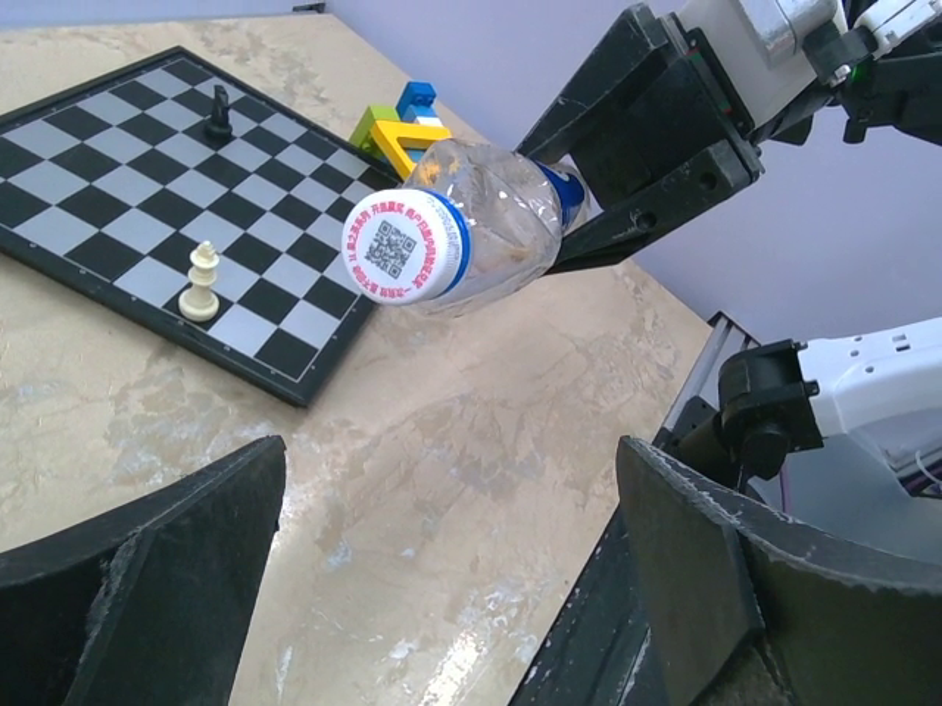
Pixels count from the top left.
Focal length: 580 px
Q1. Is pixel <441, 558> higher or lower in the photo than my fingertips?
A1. Lower.

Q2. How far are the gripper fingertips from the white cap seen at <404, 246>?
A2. Approx. 53 mm.

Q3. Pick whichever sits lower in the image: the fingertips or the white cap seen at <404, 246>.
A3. The fingertips.

